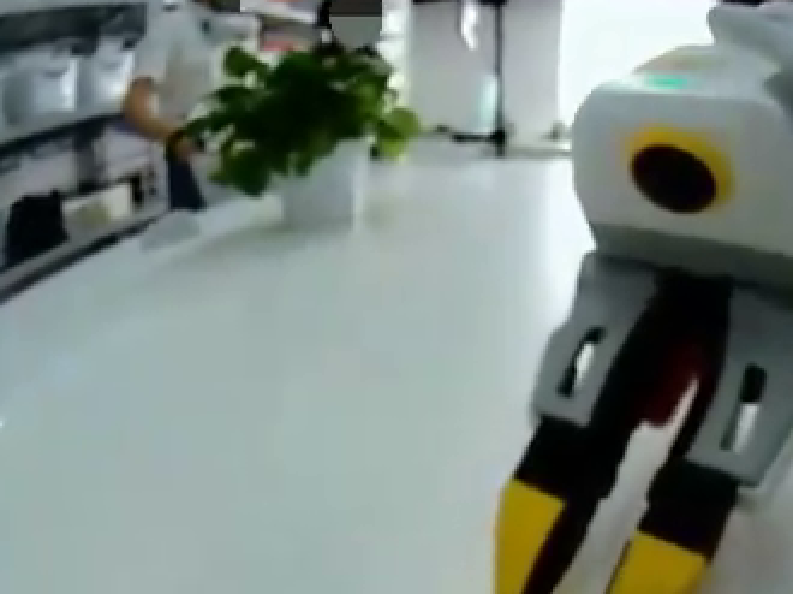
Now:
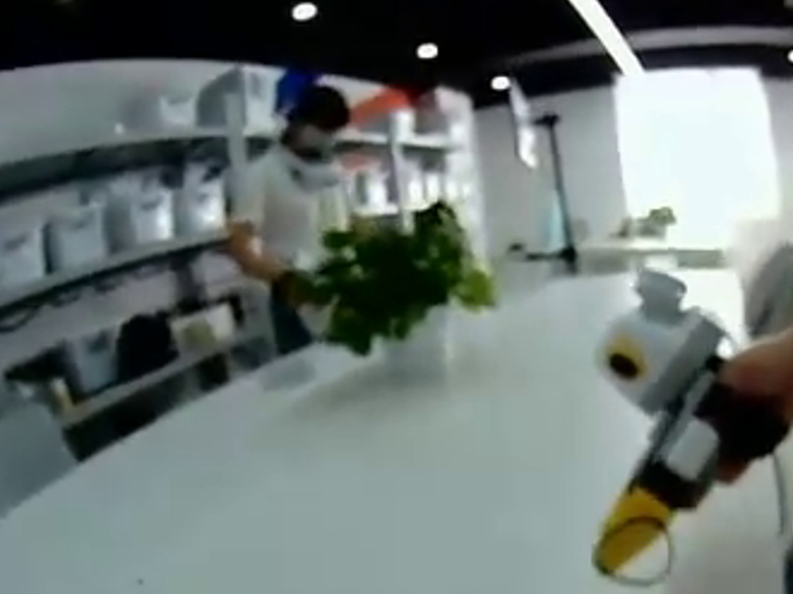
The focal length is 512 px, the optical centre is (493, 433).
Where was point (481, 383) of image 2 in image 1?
[396, 230]
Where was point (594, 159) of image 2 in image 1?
[533, 62]
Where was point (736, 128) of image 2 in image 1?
hidden
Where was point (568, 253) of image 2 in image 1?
[498, 137]
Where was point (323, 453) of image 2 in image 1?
[185, 301]
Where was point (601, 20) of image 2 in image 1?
out of view
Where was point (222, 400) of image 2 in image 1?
[93, 264]
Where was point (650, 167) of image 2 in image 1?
[589, 76]
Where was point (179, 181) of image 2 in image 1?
[89, 52]
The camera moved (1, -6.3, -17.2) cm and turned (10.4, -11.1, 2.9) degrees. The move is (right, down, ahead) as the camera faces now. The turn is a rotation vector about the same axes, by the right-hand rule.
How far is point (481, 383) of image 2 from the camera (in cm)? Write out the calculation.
In image 1: (396, 230)
Lens distortion: too large to triangulate
Depth ~ 87.4 cm
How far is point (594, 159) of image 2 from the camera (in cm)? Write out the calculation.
In image 1: (533, 62)
Lens distortion: too large to triangulate
Depth ~ 482.3 cm
